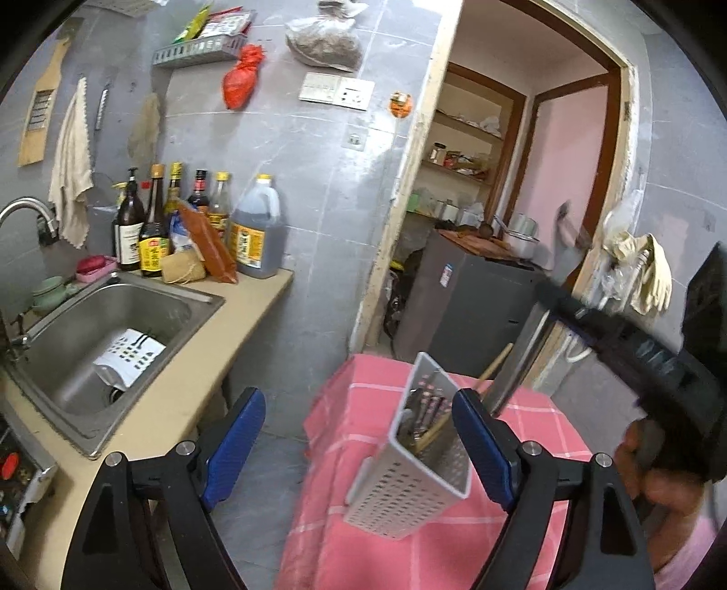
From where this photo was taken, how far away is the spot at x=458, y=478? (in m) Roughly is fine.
Close to 0.19 m.
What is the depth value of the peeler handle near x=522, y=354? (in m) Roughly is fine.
Looks like 0.16 m.
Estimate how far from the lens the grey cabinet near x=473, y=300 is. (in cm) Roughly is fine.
About 114 cm.
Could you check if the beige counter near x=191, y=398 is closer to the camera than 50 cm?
Yes.
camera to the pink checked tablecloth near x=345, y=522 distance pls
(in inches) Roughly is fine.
The camera is 9 in from the pink checked tablecloth near x=345, y=522.
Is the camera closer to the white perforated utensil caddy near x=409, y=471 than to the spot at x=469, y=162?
Yes.
